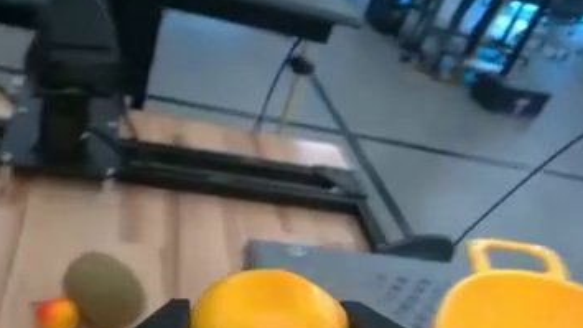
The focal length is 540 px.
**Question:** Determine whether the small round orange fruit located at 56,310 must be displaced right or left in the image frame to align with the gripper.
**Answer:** right

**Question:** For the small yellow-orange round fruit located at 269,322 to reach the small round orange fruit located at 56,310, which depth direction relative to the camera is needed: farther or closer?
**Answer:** farther

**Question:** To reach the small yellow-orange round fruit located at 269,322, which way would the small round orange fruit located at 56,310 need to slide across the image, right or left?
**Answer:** right

